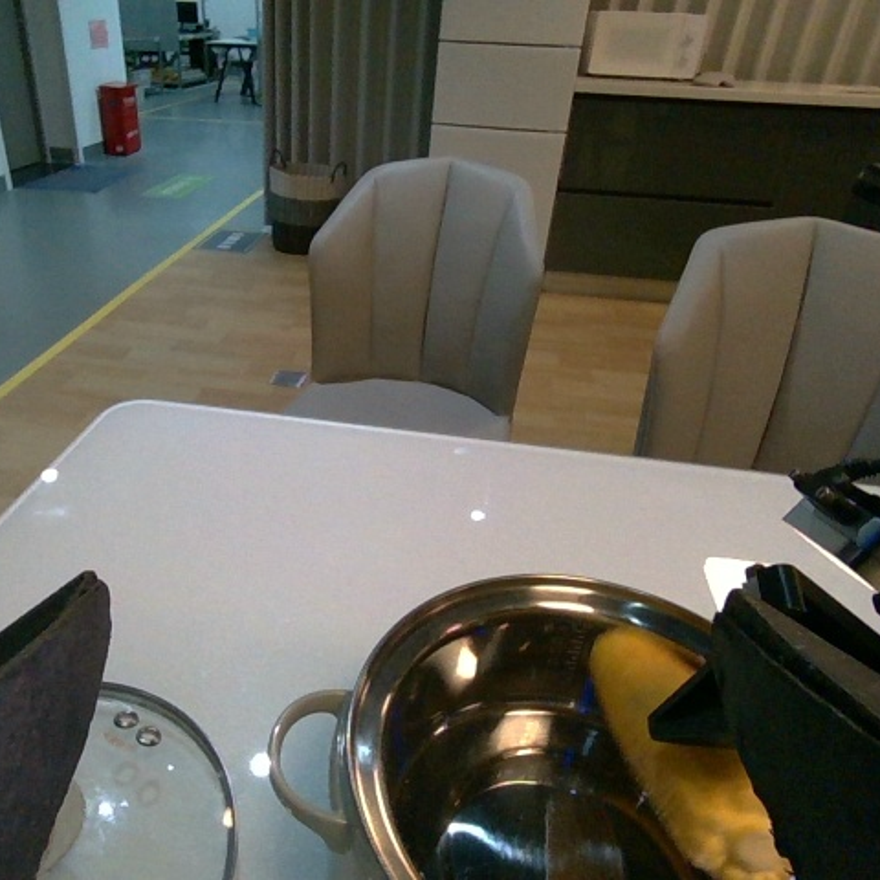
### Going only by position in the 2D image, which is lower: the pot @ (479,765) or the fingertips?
The pot @ (479,765) is lower in the 2D image.

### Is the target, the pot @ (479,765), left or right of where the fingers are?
Right.

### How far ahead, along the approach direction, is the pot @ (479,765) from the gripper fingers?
19 centimeters in the pointing direction.

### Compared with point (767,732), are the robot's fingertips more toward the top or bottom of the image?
The robot's fingertips are nearer the top of the image than point (767,732).

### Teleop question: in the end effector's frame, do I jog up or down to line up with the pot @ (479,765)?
Move down.

